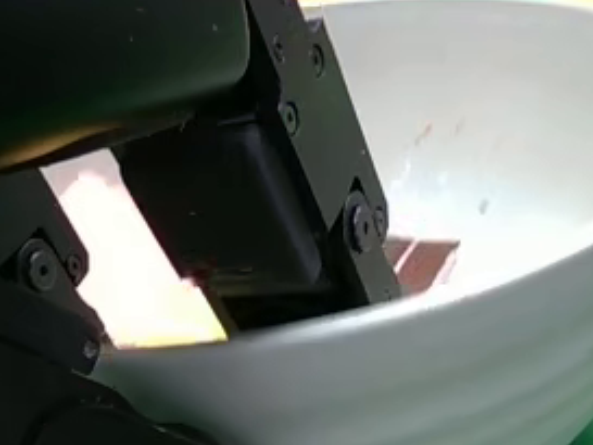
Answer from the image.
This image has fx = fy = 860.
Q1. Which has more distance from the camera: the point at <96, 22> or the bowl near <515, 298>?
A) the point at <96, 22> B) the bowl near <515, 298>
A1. B

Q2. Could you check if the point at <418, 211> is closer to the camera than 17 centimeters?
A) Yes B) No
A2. B

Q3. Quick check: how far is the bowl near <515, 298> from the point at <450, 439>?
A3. 2.7 centimeters

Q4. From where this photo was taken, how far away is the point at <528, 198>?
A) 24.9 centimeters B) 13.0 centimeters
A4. A

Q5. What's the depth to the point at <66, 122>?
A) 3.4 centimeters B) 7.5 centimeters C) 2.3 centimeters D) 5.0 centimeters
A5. B

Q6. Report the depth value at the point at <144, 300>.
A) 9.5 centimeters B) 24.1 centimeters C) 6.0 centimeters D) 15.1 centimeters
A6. B

